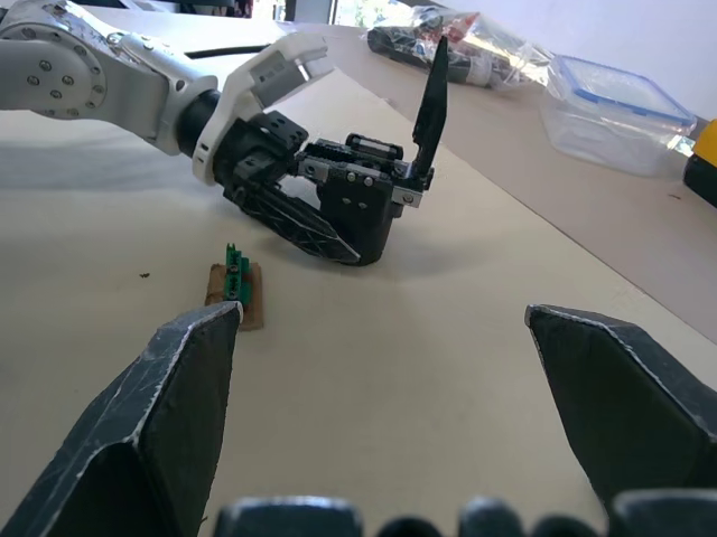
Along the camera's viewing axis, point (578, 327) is 84 mm out.
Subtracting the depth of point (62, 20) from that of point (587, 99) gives 259 mm.
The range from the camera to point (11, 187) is 272 mm.
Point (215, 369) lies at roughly 84 mm from the camera.
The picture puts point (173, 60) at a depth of 271 mm.
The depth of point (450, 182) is 410 mm.
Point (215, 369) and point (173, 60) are 255 mm apart.
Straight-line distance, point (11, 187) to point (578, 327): 328 mm.
